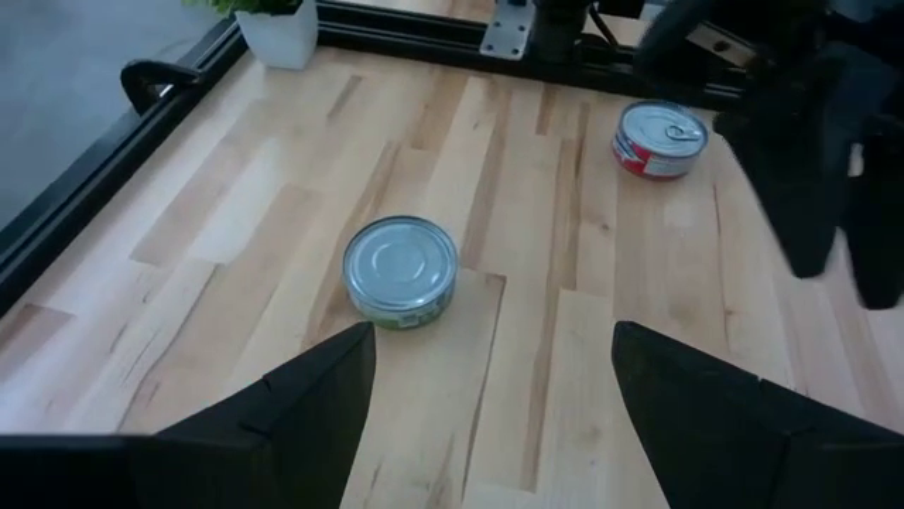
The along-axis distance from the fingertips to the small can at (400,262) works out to 22.3 cm.
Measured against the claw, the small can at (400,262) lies left.
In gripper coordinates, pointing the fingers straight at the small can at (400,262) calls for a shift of 5.2 cm to the left and 6.3 cm down.
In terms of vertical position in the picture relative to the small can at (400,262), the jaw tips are further down.
